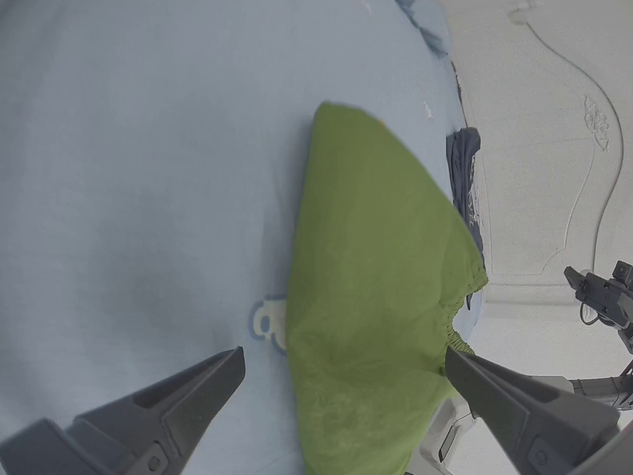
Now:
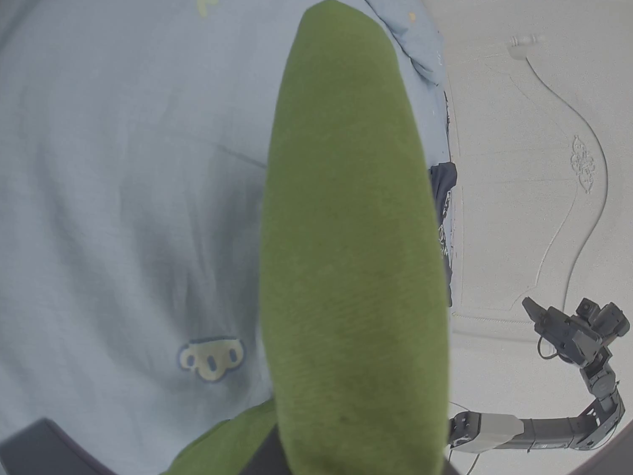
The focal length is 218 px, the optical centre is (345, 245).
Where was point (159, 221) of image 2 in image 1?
[225, 147]
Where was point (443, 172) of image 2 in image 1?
[467, 137]
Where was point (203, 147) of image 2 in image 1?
[266, 79]
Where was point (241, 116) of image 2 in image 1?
[297, 56]
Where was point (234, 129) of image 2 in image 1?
[293, 67]
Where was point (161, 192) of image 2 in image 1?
[226, 117]
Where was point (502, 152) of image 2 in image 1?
[518, 116]
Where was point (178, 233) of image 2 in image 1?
[247, 164]
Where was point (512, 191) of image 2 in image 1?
[532, 154]
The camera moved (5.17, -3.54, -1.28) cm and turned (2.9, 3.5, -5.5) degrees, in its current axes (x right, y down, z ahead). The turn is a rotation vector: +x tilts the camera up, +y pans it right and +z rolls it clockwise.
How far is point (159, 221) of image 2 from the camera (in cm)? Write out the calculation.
Match in image 1: (225, 147)
Lens distortion: too large to triangulate
Estimated depth ≈ 10.8 cm
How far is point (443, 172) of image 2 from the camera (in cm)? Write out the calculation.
Match in image 1: (467, 137)
Lens distortion: too large to triangulate
Estimated depth ≈ 55.7 cm
